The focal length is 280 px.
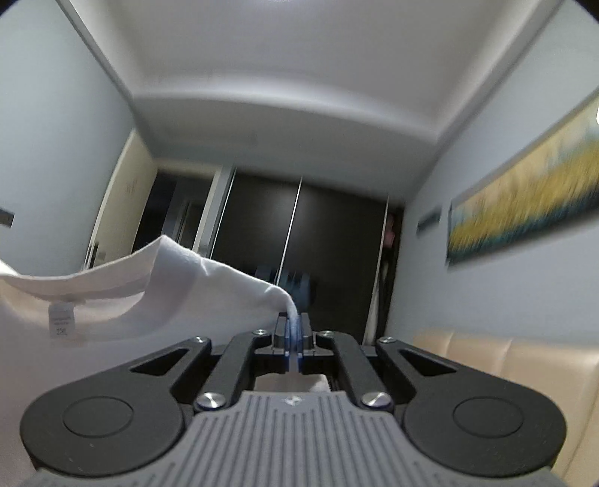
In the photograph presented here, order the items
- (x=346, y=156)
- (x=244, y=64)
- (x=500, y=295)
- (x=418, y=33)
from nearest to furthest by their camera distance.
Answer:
1. (x=500, y=295)
2. (x=418, y=33)
3. (x=244, y=64)
4. (x=346, y=156)

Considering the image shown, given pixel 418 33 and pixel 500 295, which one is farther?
pixel 418 33

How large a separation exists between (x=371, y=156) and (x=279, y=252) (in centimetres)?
121.4

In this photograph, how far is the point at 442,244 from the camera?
172.5 cm

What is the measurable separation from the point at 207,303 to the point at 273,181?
8.956 ft

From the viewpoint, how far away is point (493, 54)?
1026 millimetres

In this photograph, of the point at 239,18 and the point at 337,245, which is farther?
the point at 337,245

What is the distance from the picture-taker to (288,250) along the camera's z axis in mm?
2628

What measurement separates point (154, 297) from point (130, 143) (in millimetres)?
2572

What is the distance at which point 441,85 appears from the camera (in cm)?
155.5

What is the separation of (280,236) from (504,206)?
1.967 m

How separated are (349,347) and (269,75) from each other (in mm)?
2298

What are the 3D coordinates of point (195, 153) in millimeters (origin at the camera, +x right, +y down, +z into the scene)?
(-1076, -1055, 2717)

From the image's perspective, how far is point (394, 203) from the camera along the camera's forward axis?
281.1cm

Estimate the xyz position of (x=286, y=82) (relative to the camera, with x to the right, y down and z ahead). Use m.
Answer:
(-0.083, -1.342, 1.927)

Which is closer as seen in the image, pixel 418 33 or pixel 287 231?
pixel 418 33

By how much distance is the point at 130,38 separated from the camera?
1.506 m

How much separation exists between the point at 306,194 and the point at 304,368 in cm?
272.7

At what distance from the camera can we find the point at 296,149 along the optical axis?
244.5 cm

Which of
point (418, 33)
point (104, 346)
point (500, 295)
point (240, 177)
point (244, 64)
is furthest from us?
point (240, 177)

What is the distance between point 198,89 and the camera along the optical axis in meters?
1.927

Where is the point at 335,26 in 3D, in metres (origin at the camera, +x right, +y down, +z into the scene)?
(0.247, -1.457, 1.362)

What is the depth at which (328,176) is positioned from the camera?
2727 millimetres
